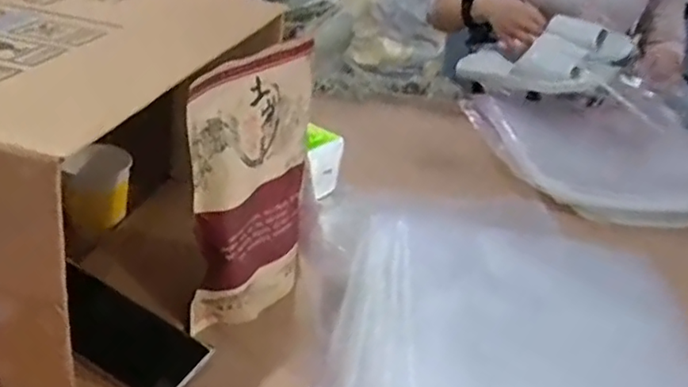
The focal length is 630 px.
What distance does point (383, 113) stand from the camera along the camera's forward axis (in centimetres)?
119.1

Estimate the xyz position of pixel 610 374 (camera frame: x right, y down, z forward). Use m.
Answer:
(0.290, 0.198, 0.700)

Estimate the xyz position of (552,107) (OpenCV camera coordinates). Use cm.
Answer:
(43.5, -17.9, 134.5)

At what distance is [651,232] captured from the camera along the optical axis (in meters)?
0.86

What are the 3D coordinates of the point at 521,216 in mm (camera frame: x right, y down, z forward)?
(235, 30, 849)

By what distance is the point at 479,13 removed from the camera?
1.38 meters

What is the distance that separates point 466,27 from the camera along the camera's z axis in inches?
56.93

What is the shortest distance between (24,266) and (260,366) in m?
0.24

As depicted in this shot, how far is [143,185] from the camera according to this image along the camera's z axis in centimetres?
68.9

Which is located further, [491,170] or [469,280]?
[491,170]

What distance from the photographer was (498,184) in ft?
3.68

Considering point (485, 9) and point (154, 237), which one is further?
point (485, 9)

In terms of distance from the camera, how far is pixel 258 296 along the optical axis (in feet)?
1.94

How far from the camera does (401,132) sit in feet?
3.77

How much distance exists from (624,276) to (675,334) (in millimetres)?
78

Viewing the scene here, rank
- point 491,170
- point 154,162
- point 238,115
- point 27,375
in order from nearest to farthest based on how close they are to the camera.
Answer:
point 27,375 < point 238,115 < point 154,162 < point 491,170

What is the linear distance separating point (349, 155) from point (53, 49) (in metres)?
0.80

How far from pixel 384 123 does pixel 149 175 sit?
586 millimetres

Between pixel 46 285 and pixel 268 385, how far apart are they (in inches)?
9.05

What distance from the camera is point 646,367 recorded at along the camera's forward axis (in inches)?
27.30

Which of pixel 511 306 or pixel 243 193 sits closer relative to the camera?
pixel 243 193

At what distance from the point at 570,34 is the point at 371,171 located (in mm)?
453

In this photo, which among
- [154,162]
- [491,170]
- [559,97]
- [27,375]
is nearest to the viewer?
[27,375]
